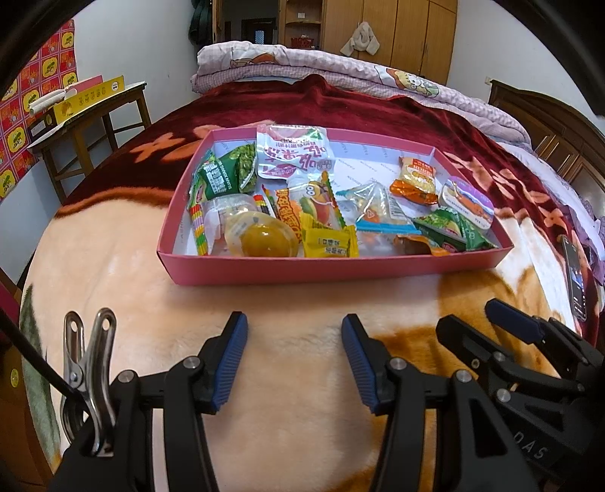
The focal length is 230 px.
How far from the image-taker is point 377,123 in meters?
0.392

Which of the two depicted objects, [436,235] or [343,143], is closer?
[436,235]

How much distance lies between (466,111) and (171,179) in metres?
1.327

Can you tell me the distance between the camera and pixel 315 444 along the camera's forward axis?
8.5 cm

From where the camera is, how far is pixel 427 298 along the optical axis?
0.140 m

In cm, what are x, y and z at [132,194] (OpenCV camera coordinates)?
(-17.0, -6.8, 19.6)

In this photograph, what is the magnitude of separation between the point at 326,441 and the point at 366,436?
21 mm

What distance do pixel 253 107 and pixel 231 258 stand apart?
447 millimetres

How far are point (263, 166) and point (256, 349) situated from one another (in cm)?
14.4

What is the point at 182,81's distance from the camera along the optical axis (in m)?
1.682

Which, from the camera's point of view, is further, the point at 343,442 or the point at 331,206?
the point at 331,206

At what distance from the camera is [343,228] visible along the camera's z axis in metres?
0.141

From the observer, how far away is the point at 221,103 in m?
0.453

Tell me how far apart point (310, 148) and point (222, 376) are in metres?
0.185

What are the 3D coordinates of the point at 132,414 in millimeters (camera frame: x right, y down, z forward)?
(-51, 50, 48)

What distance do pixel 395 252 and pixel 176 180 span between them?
0.213 m

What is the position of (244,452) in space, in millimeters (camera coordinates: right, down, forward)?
(-23, 92, 80)

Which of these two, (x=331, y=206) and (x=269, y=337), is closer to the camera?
(x=269, y=337)

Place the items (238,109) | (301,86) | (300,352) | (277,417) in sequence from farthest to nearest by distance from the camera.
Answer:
1. (301,86)
2. (238,109)
3. (300,352)
4. (277,417)

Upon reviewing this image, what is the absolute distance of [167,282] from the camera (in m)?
0.135

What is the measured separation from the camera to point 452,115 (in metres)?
0.557

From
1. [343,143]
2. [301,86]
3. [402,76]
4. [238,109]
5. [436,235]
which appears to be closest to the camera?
[436,235]

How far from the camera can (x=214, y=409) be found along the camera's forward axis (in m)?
0.063
